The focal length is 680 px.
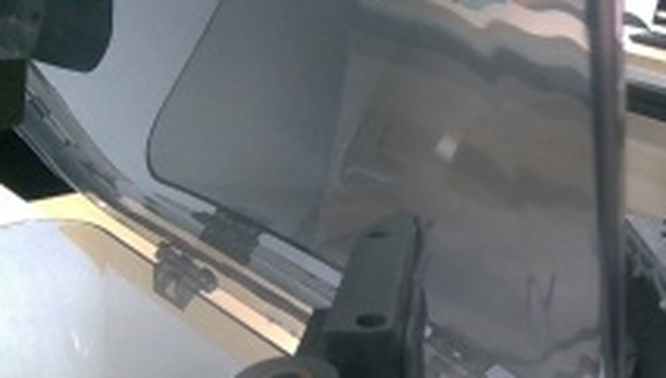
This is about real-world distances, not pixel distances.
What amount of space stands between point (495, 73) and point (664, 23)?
1.65m

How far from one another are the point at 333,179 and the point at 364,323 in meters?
0.06

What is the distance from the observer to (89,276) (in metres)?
0.29

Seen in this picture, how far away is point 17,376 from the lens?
0.959ft

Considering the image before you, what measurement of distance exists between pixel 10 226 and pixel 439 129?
221 mm

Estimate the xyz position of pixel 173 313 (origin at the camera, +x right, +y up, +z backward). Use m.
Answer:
(-0.054, -0.044, -0.251)

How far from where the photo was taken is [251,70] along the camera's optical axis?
14.2 centimetres

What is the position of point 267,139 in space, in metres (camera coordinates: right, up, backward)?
(-0.013, 0.011, -0.153)

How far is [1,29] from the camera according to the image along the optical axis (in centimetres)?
22.9

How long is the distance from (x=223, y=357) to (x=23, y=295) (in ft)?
0.30

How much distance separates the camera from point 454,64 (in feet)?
0.29

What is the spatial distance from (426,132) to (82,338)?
242 millimetres

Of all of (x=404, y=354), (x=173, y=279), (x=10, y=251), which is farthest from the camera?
(x=10, y=251)

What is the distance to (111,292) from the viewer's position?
281 millimetres

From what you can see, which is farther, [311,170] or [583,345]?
[311,170]

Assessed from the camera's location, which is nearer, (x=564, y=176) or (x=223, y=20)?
(x=564, y=176)

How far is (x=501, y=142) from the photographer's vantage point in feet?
0.28

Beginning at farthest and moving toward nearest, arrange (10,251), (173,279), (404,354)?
(10,251) > (173,279) > (404,354)

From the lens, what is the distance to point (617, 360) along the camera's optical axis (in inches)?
3.24

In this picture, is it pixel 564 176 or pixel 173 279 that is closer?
pixel 564 176

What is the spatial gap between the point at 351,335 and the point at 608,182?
34 mm

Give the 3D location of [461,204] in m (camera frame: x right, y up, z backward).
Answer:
(0.018, -0.002, -0.096)

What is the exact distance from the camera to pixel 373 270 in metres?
0.09
